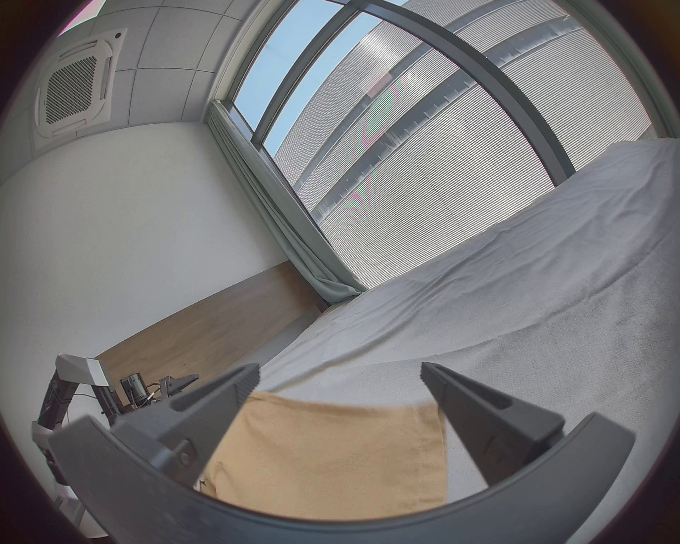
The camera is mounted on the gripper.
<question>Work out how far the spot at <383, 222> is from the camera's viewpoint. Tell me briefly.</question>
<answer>The spot at <383, 222> is at a depth of 1.029 m.</answer>
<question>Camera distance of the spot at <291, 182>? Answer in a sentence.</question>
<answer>The camera sees the spot at <291, 182> at a depth of 1.311 m.</answer>
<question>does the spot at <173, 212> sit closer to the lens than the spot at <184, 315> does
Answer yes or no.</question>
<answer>No</answer>
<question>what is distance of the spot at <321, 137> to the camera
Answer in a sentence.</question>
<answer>Judging by eye, the spot at <321, 137> is 1.058 m from the camera.</answer>
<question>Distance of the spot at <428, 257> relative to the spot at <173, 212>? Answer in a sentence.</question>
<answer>The direct distance between the spot at <173, 212> and the spot at <428, 257> works out to 1.647 m.</answer>
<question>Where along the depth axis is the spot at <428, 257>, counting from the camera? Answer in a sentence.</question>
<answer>Relative to the camera, the spot at <428, 257> sits at a depth of 0.953 m.</answer>
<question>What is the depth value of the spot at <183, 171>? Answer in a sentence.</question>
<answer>From the lens, the spot at <183, 171> is about 1.080 m away.</answer>
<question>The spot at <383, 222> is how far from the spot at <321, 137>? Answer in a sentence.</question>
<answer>The spot at <321, 137> and the spot at <383, 222> sit about 0.720 m from each other.</answer>
